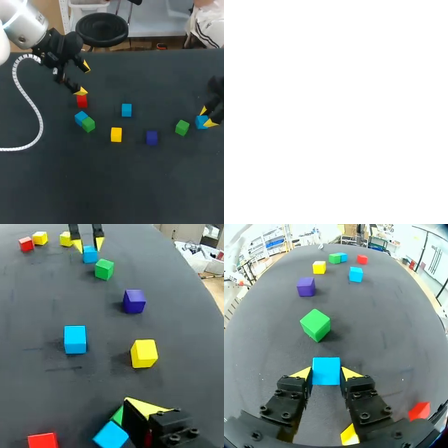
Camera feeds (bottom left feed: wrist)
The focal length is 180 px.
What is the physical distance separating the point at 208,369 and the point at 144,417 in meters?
0.26

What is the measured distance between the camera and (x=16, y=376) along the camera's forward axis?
0.736ft

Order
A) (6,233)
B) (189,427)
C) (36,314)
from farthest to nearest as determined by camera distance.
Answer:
(6,233) > (36,314) > (189,427)

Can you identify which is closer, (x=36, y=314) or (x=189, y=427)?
(x=189, y=427)

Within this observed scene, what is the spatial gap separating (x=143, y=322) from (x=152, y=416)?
0.25 metres

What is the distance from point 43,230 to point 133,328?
450 mm

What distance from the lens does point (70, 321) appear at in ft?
0.96

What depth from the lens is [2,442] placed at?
0.17 m

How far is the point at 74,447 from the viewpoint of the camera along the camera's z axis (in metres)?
0.19

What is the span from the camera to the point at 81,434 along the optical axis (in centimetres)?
20.1

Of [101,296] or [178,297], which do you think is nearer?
[101,296]

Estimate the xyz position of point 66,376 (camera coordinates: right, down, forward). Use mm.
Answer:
(-63, 58, 240)

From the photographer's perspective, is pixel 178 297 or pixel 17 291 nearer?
pixel 17 291

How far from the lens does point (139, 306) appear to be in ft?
1.01

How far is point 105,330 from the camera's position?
293 millimetres

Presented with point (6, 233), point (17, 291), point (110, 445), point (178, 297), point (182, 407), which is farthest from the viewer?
point (6, 233)

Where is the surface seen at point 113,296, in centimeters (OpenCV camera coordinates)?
(0.4, -7.6, 33.9)

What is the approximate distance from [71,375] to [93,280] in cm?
20.8

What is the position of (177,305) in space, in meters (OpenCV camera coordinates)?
(0.141, -0.062, 0.355)

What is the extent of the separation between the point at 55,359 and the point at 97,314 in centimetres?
10.8

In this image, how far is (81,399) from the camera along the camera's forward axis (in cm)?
22.7

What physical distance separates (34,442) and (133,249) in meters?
0.49

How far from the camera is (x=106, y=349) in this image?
0.902 feet
